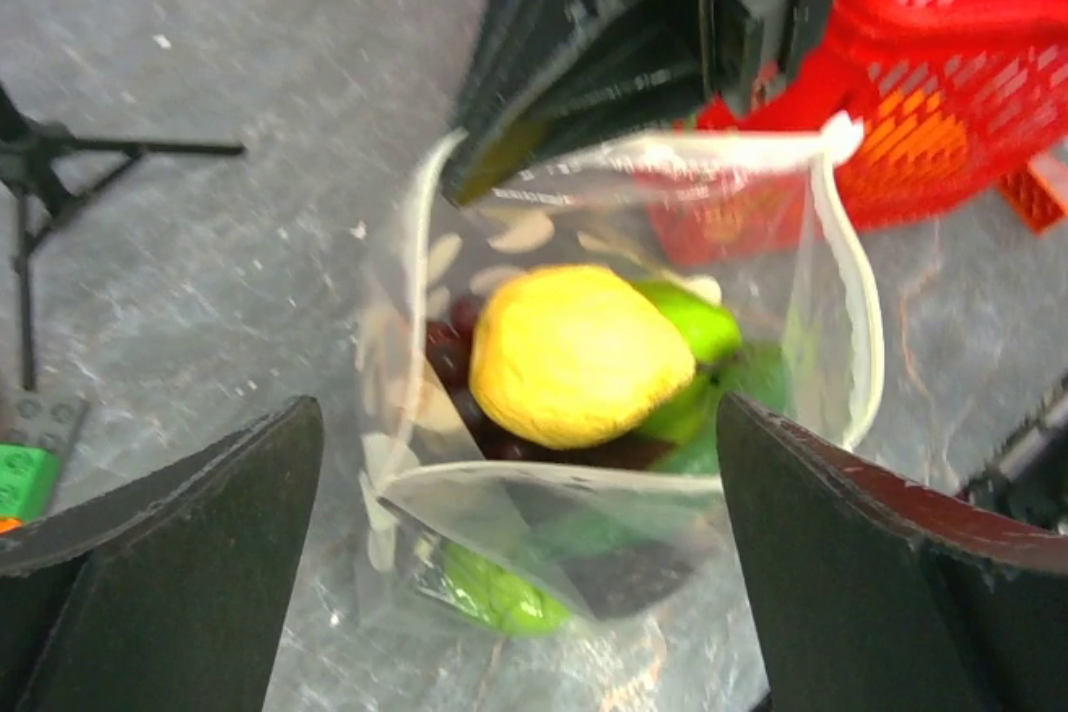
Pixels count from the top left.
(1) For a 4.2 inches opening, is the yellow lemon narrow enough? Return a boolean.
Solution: true
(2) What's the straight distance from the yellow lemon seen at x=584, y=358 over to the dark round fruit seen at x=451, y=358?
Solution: 2.4 inches
